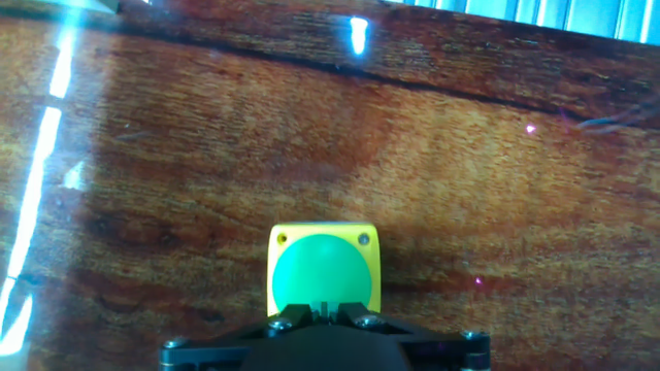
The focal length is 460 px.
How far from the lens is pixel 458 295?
35.9cm

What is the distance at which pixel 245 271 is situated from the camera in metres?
0.37

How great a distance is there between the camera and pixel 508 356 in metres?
0.35

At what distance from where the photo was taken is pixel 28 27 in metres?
0.38

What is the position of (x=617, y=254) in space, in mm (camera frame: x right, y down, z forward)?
(215, 55, 354)

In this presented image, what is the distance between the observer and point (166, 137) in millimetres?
375

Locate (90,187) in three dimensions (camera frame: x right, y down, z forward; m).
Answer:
(-0.195, 0.005, 0.376)

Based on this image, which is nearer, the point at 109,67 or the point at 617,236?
the point at 617,236

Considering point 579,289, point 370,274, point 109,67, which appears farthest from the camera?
point 109,67

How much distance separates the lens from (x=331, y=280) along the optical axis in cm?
27.9

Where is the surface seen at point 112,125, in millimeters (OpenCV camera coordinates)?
(-177, -45, 377)

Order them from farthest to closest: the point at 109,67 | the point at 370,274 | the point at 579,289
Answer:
1. the point at 109,67
2. the point at 579,289
3. the point at 370,274

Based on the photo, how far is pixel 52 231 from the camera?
0.38m

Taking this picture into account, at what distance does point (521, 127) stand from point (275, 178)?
0.639ft

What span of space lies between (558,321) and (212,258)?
27.0 cm

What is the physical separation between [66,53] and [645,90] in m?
0.46

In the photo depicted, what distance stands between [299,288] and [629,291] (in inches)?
10.04

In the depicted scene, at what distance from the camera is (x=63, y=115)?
0.38 meters

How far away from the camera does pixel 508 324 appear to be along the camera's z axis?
356 millimetres

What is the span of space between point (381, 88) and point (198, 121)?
0.15 m

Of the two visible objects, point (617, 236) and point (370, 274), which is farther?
point (617, 236)

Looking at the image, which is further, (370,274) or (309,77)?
(309,77)

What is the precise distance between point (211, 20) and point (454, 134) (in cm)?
21.4
